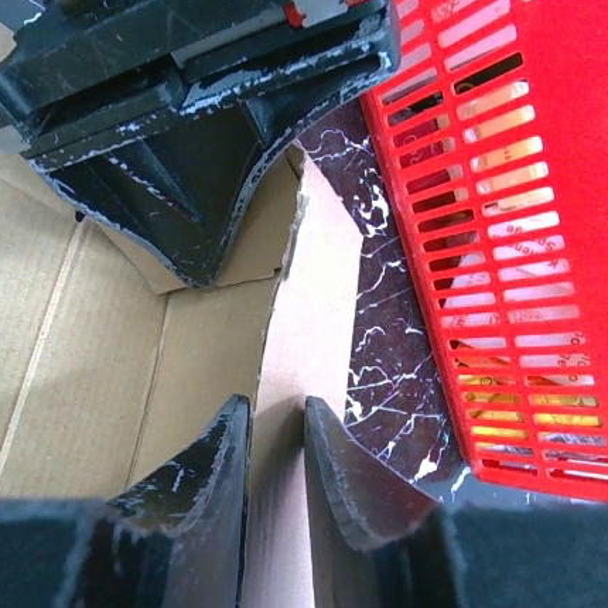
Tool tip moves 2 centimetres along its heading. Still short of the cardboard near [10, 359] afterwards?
Yes
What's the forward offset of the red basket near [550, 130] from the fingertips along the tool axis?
~8.2 inches
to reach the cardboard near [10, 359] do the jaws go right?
No
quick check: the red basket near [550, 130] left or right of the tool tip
Right
